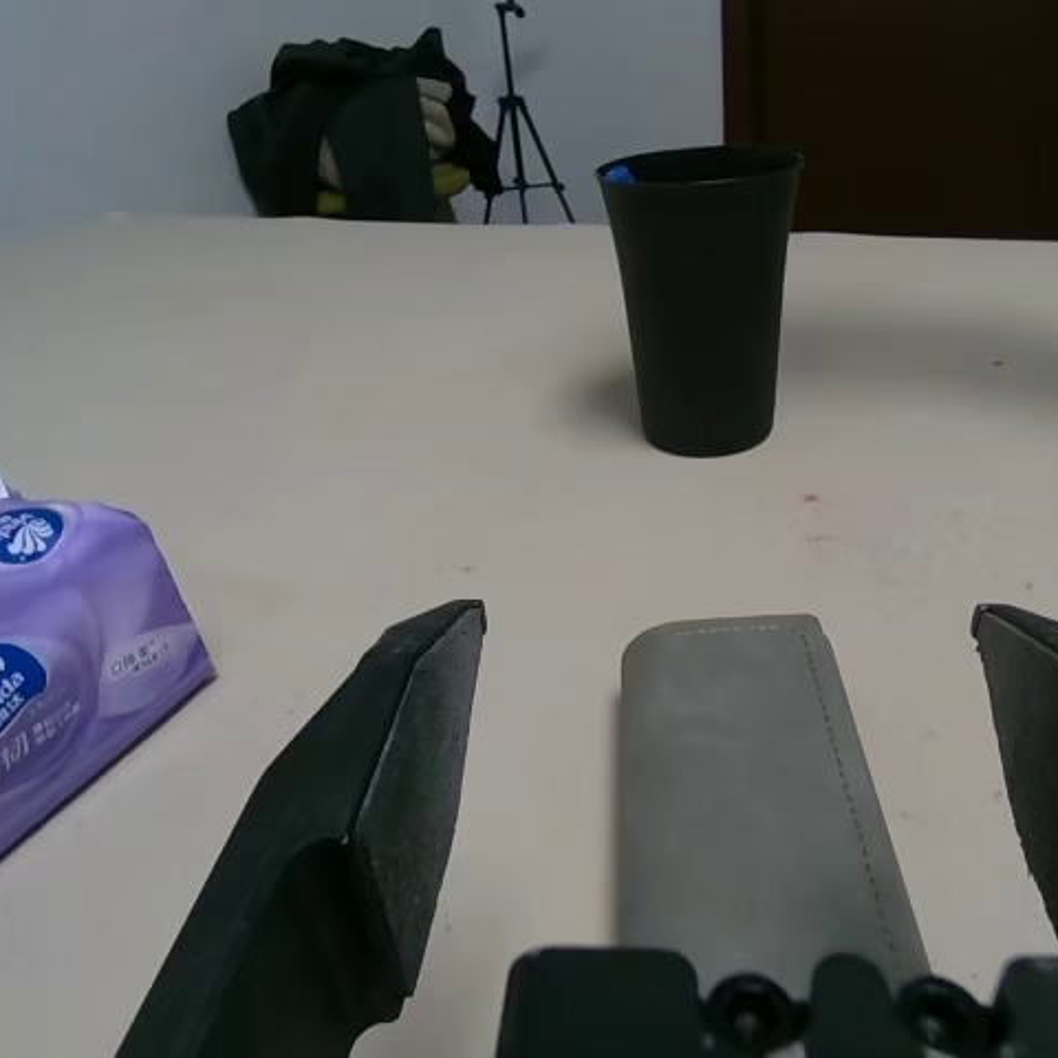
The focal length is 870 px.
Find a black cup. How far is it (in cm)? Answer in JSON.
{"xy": [702, 298], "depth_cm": 33.7}
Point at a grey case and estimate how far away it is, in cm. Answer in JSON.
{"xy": [746, 796], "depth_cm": 18.8}
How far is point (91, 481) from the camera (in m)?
0.407
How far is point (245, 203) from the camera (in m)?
1.741
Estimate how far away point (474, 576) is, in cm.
31.6
